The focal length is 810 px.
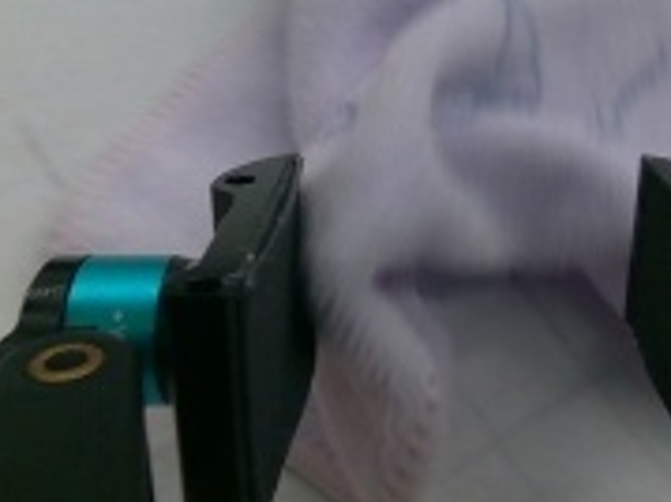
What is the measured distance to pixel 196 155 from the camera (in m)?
0.14

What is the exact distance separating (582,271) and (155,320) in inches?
2.80

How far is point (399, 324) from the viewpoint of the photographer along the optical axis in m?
0.10

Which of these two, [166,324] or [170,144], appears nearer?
[166,324]

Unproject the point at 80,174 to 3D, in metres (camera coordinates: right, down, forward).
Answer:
(-0.045, -0.014, 0.146)

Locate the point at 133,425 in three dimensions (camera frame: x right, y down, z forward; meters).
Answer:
(-0.015, 0.013, 0.064)

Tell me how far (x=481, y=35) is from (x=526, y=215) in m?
0.03

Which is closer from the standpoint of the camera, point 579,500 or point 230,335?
point 230,335

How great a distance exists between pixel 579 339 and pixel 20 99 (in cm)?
11.2

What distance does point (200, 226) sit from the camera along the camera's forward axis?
0.13 meters

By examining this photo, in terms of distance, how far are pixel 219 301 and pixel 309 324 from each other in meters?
0.03

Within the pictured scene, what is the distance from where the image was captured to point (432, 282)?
0.12 m

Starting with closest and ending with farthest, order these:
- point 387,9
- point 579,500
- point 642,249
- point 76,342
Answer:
1. point 76,342
2. point 642,249
3. point 579,500
4. point 387,9

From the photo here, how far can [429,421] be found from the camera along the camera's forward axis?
0.331ft

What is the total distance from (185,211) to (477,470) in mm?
60

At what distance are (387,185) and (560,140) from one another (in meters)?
0.03

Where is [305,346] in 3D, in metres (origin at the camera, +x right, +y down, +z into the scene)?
(-0.003, 0.011, 0.095)

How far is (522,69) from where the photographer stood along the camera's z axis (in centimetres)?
12.8

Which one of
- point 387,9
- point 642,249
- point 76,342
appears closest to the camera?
point 76,342

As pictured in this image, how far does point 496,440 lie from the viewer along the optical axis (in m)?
0.12

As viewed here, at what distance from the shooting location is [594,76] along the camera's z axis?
136 mm

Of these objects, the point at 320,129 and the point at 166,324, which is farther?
the point at 320,129

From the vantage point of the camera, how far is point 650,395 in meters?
0.13
